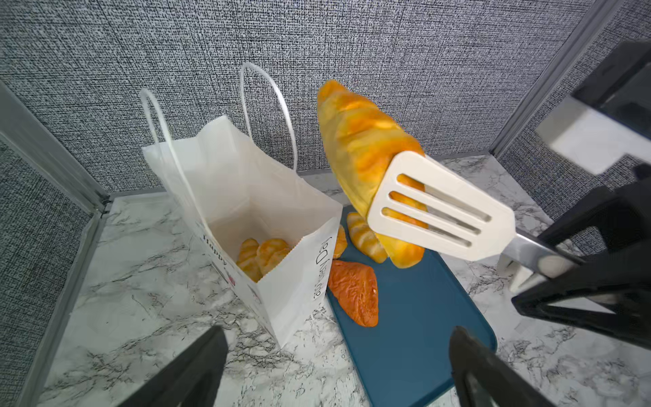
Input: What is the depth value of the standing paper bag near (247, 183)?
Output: about 39.3 centimetres
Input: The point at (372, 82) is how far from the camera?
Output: about 54.3 centimetres
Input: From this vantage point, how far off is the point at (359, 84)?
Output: about 54.1 centimetres
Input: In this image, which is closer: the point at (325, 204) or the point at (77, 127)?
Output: the point at (325, 204)
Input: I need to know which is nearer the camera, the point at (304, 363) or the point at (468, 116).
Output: the point at (304, 363)
